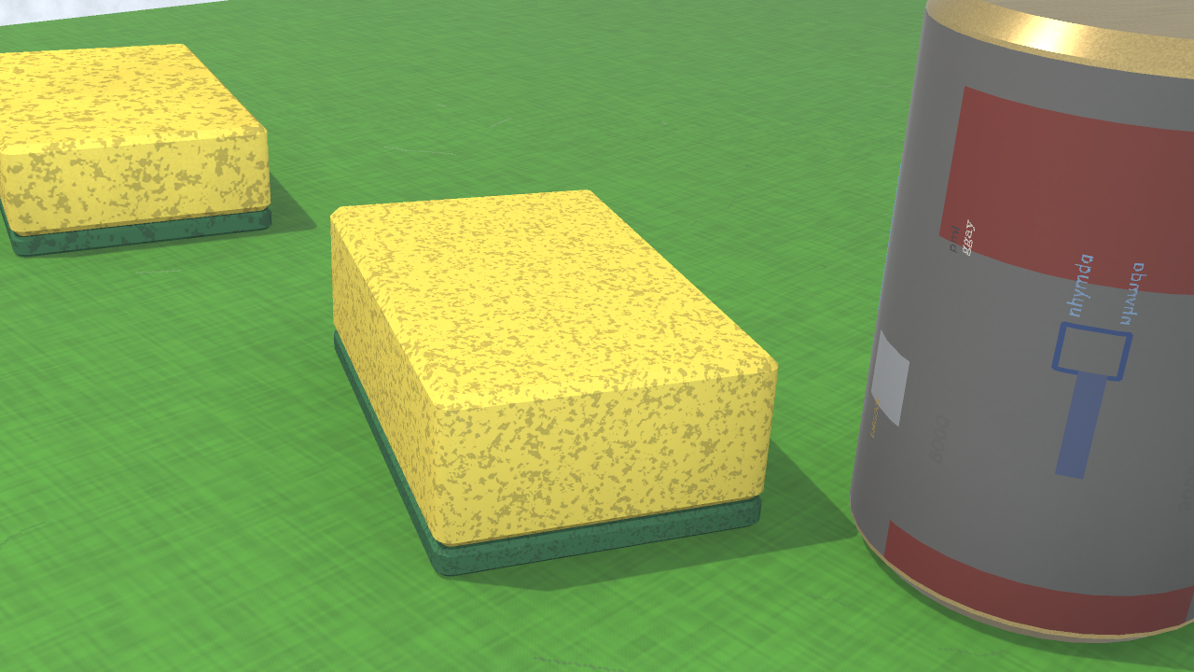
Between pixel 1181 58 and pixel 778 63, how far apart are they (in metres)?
0.47

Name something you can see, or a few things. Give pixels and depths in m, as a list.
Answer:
- sponge (125, 150): 0.383 m

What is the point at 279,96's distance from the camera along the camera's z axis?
0.55 meters

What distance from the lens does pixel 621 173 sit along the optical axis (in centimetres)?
48.3

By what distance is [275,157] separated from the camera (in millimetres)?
478

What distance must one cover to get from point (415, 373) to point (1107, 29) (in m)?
0.13

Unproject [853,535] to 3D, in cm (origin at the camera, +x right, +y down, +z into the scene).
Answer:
(5.2, 4.1, 27.4)

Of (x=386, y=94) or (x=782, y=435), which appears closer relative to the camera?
(x=782, y=435)

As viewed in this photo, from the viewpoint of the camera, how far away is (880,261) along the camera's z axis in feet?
1.37

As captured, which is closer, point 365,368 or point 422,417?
point 422,417

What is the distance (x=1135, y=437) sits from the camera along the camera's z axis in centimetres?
22.3

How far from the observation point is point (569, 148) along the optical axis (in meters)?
0.51

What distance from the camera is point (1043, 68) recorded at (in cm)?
20.7

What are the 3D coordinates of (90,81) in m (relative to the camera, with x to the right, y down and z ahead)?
(-0.164, -0.082, 0.434)

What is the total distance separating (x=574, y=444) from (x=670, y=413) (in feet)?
0.06

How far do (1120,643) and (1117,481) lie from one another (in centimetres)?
3.8

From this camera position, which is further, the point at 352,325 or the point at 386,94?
the point at 386,94

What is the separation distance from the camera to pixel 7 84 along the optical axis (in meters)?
0.43
